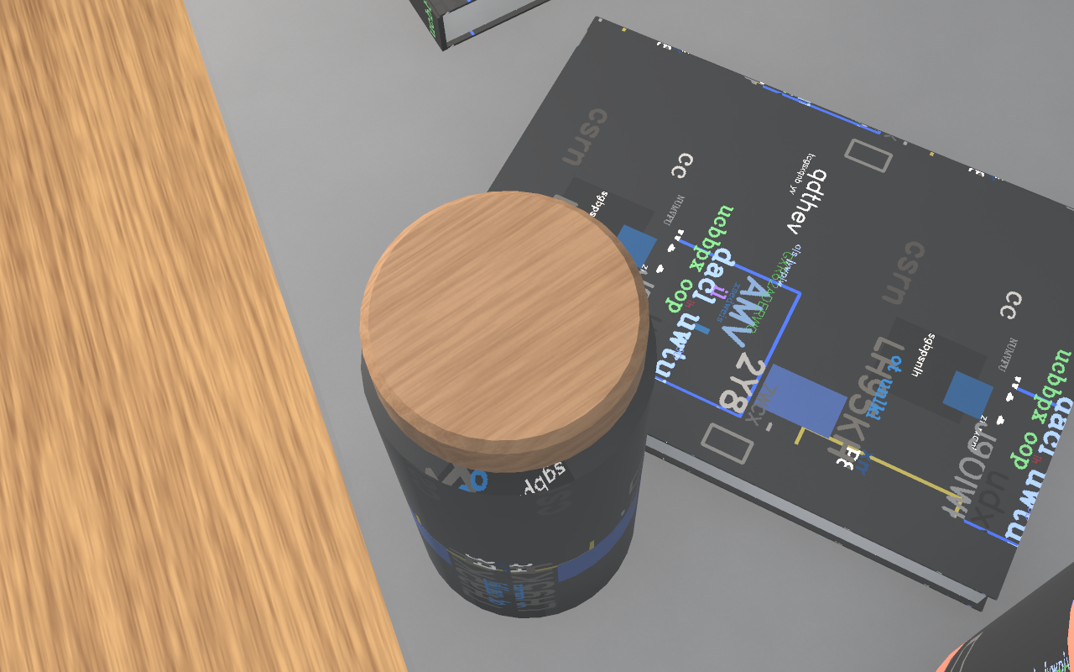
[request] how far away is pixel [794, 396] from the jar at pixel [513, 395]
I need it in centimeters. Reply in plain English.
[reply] Roughly 15.3 centimeters.
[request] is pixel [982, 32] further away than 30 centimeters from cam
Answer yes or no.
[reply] Yes
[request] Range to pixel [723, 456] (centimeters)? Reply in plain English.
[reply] It's 37.2 centimeters away.
